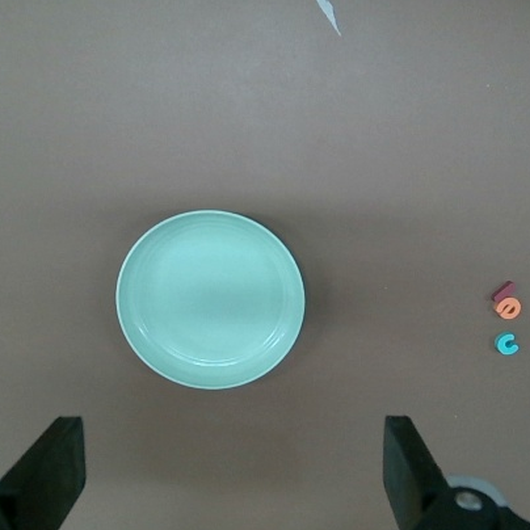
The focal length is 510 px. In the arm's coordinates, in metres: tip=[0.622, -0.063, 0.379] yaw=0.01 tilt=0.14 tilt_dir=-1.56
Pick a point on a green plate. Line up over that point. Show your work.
Green plate: at (209, 295)
Where the gripper would land: (257, 211)
Error right in the picture ≈ -0.055 m
Error up in the picture ≈ -0.090 m
Picture right, in the arm's axes = (cos(yaw), sin(yaw)) = (cos(0.01), sin(0.01)) = (1.000, 0.010)
Picture up, in the arm's axes = (-sin(yaw), cos(yaw)) = (-0.010, 1.000)
Move = error right · picture right + error up · picture up = -0.055 · (1.000, 0.010) + (-0.090) · (-0.010, 1.000) = (-0.054, -0.091) m
Target = tip + move = (0.622, -0.063) + (-0.054, -0.091) = (0.568, -0.154) m
Distance to move = √((-0.054)² + (-0.091)²) = 0.106 m
Lined up before the move (within 0.02 m)? 0.106 ≥ 0.02, so no
